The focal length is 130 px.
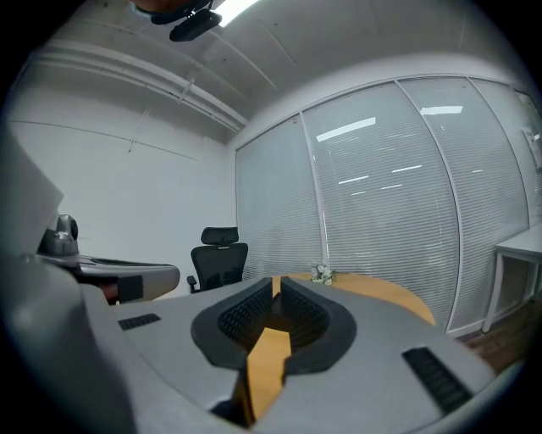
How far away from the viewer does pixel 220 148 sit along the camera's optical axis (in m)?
1.773

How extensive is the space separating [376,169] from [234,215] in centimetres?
149.1

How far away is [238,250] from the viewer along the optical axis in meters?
1.068

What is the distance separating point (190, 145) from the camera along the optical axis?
1.402m

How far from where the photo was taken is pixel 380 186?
27.99 inches

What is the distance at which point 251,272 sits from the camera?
1.361m

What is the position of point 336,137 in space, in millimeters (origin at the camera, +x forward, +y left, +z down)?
(901, -530, -657)

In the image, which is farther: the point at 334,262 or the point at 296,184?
the point at 296,184

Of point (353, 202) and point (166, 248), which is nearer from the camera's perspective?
point (353, 202)

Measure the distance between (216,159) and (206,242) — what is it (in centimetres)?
130.5

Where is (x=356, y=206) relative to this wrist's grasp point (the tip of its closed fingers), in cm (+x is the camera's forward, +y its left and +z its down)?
(70.1, -59.3, -12.6)

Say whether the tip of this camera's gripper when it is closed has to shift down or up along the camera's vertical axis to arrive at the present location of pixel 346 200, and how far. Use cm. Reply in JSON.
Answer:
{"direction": "up", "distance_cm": 17.1}

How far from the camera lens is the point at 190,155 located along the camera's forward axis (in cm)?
138.9

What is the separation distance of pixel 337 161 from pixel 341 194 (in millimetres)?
272

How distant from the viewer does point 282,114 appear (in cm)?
124.3

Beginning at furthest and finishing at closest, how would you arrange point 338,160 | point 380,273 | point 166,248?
point 166,248
point 338,160
point 380,273

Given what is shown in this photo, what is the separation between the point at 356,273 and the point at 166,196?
1.867 metres

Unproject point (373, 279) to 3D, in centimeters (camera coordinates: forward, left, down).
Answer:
(56.2, -55.7, 34.7)

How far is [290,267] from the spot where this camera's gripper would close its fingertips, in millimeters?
1069

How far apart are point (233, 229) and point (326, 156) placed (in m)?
0.979

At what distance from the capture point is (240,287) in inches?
3.22

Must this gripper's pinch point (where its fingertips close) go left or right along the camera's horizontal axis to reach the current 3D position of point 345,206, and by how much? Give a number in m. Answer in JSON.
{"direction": "right", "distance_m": 0.534}

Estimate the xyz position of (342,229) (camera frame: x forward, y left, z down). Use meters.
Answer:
(0.852, -0.502, 0.090)

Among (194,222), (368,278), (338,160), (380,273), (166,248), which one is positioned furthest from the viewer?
(194,222)

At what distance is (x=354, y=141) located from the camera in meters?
0.817

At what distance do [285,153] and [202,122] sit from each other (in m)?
1.537

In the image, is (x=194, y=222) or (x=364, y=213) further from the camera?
(x=194, y=222)
